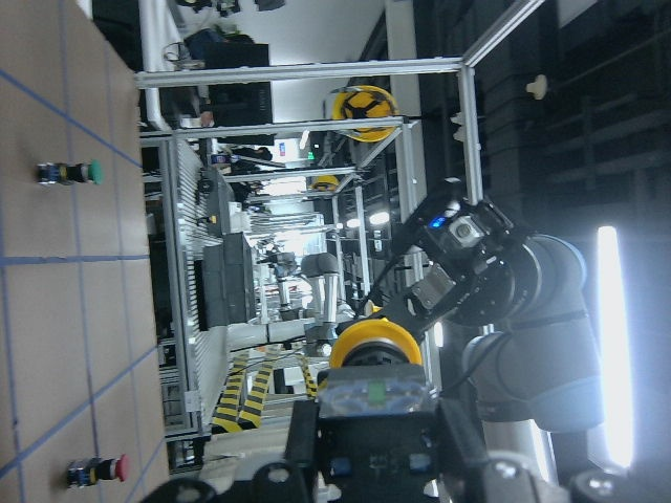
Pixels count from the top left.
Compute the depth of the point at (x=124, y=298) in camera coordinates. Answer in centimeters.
About 101.3 centimeters

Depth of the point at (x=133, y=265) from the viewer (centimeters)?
About 110.8 centimeters

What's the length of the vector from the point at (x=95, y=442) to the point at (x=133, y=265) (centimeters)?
About 43.2 centimeters

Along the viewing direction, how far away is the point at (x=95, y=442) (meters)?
About 0.783 meters

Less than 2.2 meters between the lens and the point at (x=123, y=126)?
Yep

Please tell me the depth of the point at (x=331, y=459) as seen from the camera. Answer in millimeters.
About 137 millimeters

